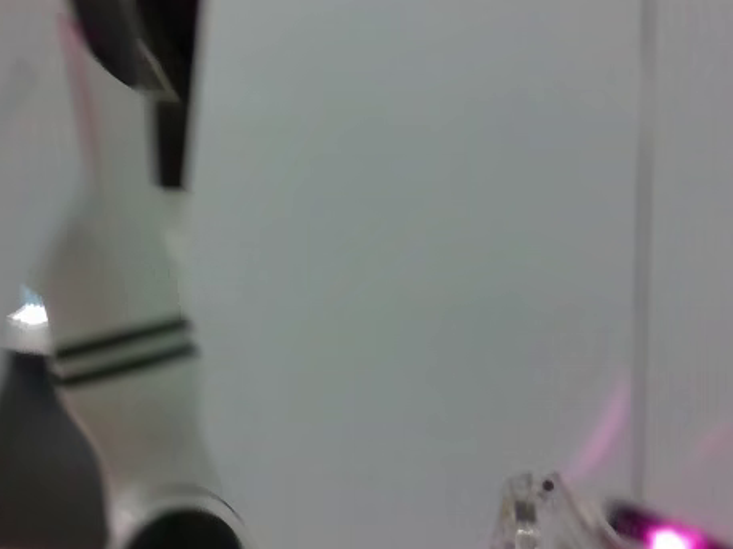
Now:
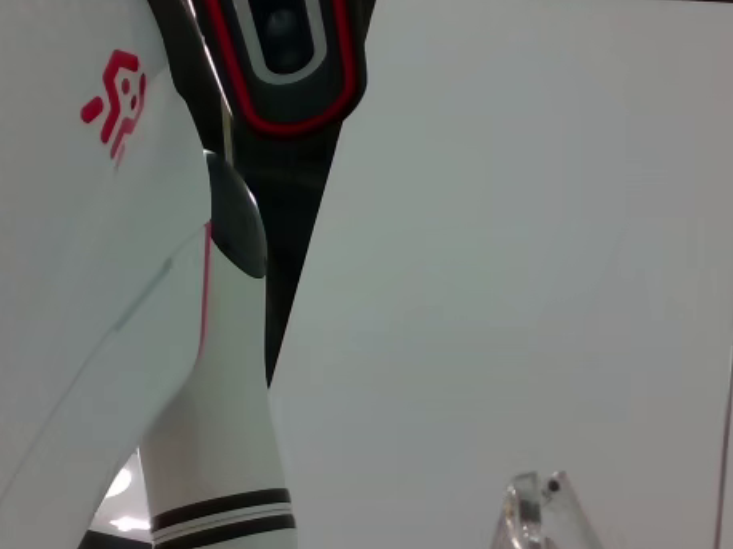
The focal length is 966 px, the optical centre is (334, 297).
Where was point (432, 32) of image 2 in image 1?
out of view
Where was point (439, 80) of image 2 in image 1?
out of view
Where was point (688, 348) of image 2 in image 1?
[605, 102]
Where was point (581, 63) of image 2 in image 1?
out of view
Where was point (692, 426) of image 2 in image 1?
[611, 181]
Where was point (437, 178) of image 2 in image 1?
out of view
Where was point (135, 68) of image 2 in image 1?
out of view
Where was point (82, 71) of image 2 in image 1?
out of view
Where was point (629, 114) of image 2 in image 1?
out of view
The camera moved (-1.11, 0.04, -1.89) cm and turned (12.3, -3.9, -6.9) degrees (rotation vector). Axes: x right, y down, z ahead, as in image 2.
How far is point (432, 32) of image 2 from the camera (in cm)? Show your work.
In image 1: out of view, so can't triangulate
Estimated depth: about 104.6 cm
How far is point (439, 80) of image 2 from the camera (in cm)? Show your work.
In image 1: out of view, so can't triangulate
Estimated depth: about 101.6 cm
